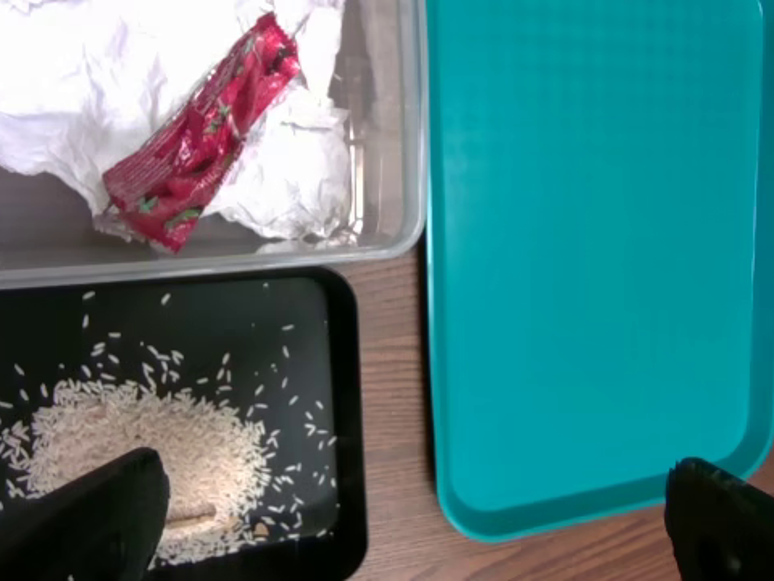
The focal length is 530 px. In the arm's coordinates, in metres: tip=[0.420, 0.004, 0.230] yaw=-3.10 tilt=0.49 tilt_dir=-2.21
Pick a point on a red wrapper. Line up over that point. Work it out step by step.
Red wrapper: at (165, 179)
Spot straight below the gripper: (295, 317)
Gap right in the image ≈ -0.063 m
Gap up in the image ≈ 0.073 m
Image right, in the arm's axes = (cos(yaw), sin(yaw)) = (cos(-3.10), sin(-3.10)) = (-0.999, -0.042)
Image up, in the arm's axes = (-sin(yaw), cos(yaw)) = (0.042, -0.999)
Move = gap right * image right + gap up * image up = -0.063 * (-0.999, -0.042) + 0.073 * (0.042, -0.999) = (0.066, -0.070) m
New position = tip + move = (0.420, 0.004) + (0.066, -0.070) = (0.486, -0.066) m
Length of the move = sqrt(0.066^2 + (-0.070)^2) = 0.096 m
Lined up already (within 0.02 m)? 0.096 >= 0.02, so no
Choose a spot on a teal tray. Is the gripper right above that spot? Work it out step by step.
Teal tray: at (608, 115)
Spot straight below the gripper: (295, 317)
Gap right in the image ≈ 0.219 m
Gap up in the image ≈ 0.139 m
Image right, in the arm's axes = (cos(yaw), sin(yaw)) = (cos(-3.10), sin(-3.10)) = (-0.999, -0.042)
Image up, in the arm's axes = (-sin(yaw), cos(yaw)) = (0.042, -0.999)
Move = gap right * image right + gap up * image up = 0.219 * (-0.999, -0.042) + 0.139 * (0.042, -0.999) = (-0.213, -0.148) m
New position = tip + move = (0.420, 0.004) + (-0.213, -0.148) = (0.207, -0.144) m
Length of the move = sqrt((-0.213)^2 + (-0.148)^2) = 0.259 m
Lined up (within 0.02 m)? 0.259 >= 0.02, so no
